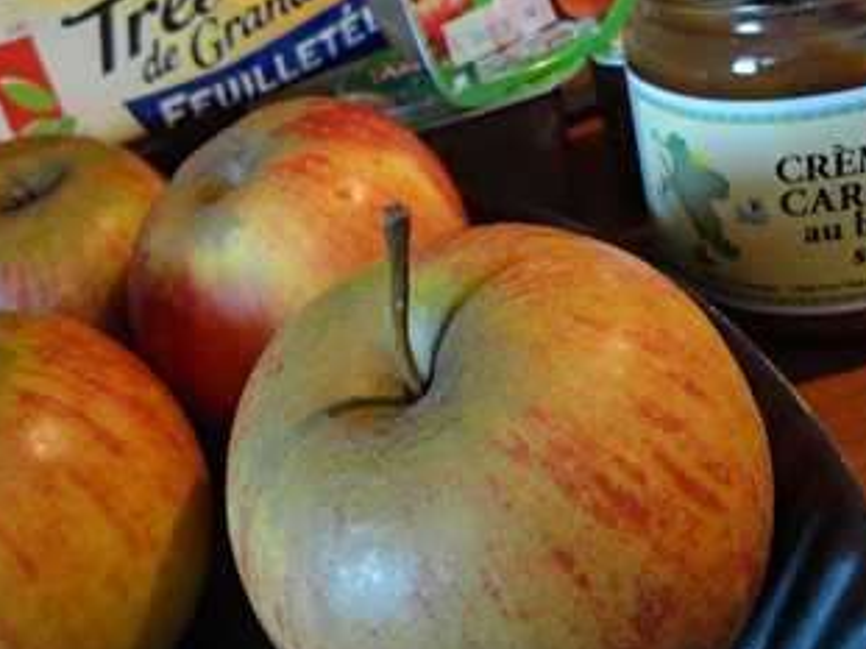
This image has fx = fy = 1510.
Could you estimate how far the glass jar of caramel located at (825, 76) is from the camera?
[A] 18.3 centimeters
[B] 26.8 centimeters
B
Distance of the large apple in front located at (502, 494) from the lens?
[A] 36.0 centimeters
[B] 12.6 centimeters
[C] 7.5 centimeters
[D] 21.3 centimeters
D
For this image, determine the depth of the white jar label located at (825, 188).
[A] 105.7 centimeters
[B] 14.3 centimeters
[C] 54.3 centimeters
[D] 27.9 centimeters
D
